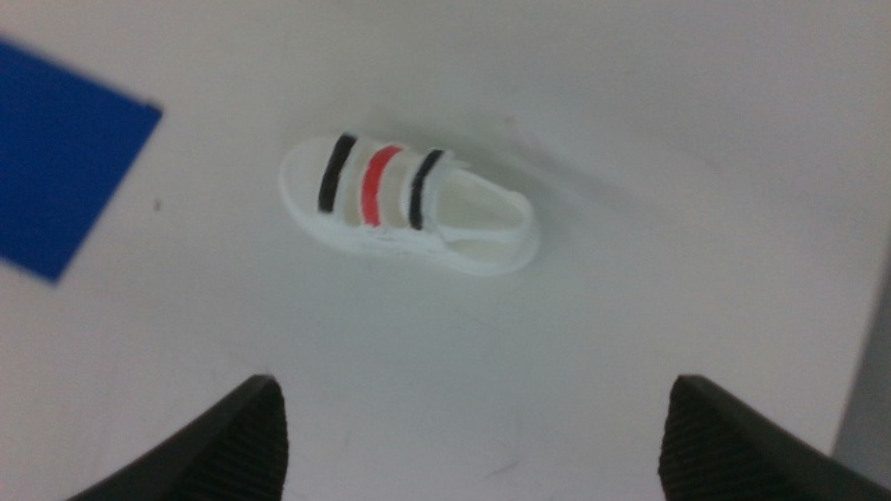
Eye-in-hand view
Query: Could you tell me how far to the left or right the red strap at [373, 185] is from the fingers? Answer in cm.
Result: 3.8 cm left, approximately.
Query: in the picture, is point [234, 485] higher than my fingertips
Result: No.
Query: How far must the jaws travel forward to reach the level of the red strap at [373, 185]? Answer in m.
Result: It's 0.171 m.
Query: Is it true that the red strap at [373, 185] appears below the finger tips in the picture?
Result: No.
